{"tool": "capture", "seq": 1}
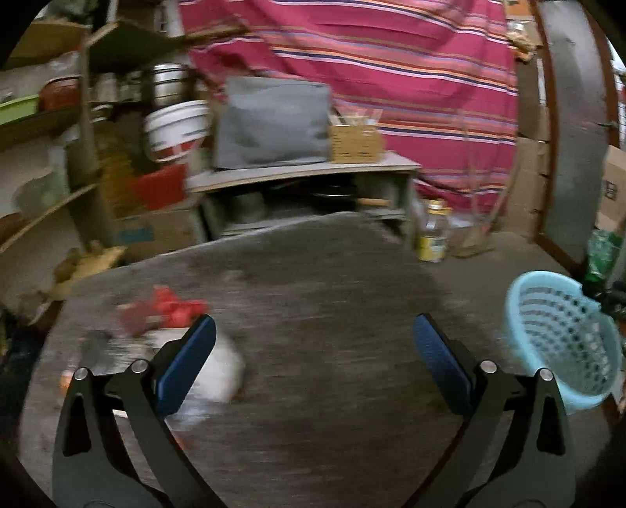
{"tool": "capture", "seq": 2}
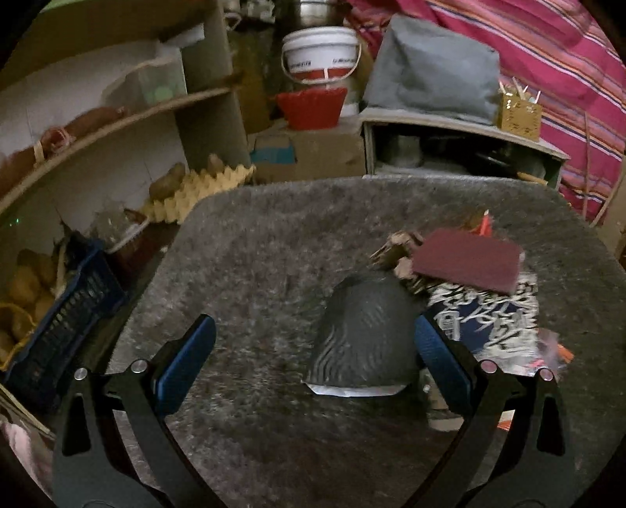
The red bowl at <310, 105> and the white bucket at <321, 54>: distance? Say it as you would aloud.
twenty-eight centimetres
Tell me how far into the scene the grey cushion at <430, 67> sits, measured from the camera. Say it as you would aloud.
fifty-four centimetres
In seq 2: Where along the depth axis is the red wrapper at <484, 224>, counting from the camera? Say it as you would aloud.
seventeen centimetres
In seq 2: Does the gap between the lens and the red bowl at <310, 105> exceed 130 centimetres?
no
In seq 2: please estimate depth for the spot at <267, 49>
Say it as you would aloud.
seventy-three centimetres
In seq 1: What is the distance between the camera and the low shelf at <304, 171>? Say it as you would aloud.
seventy-five centimetres
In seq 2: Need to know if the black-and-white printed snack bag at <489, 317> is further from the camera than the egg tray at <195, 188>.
no
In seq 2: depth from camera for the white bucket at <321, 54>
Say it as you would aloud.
sixty-five centimetres
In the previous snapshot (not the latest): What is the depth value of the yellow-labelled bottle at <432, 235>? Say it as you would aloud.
one hundred seven centimetres
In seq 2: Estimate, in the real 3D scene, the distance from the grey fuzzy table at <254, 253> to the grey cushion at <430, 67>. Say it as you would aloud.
seventy-nine centimetres
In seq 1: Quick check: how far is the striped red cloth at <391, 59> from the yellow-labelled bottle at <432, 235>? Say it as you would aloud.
ninety centimetres
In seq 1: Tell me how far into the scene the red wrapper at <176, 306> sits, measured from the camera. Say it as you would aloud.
twenty-seven centimetres
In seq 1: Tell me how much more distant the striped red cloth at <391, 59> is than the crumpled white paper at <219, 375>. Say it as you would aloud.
sixty-seven centimetres
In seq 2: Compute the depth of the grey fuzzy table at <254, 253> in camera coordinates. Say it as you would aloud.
twenty-seven centimetres
